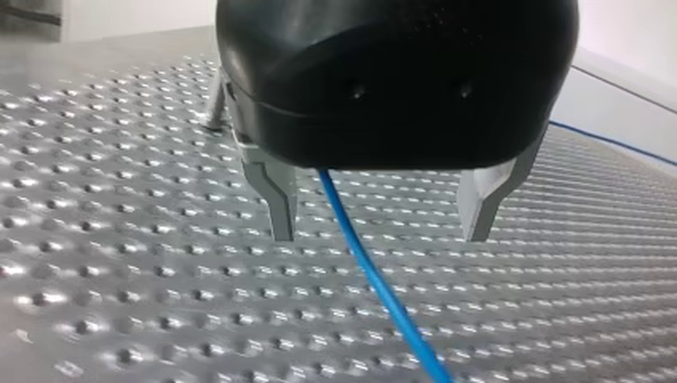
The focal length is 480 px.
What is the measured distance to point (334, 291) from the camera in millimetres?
235

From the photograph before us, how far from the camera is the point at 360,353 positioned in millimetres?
209

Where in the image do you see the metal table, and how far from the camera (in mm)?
[120, 264], 202 mm

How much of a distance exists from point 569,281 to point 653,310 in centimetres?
6.8

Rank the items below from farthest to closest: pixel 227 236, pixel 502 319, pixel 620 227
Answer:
pixel 620 227 > pixel 502 319 > pixel 227 236

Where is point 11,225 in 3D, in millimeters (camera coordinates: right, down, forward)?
(-135, 8, 198)

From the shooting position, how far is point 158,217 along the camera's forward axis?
0.763ft

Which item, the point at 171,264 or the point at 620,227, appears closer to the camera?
the point at 171,264

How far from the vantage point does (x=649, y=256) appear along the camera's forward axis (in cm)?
41.1

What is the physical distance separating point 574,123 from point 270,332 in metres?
1.072

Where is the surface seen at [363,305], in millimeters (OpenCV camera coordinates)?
(9, 48, 234)

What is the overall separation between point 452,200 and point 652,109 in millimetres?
898

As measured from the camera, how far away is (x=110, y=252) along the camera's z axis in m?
0.205

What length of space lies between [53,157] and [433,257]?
21.1 centimetres

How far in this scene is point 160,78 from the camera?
0.356 m

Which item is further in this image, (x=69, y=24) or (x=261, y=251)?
(x=69, y=24)

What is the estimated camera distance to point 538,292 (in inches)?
11.80

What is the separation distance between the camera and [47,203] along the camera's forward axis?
21.5 cm
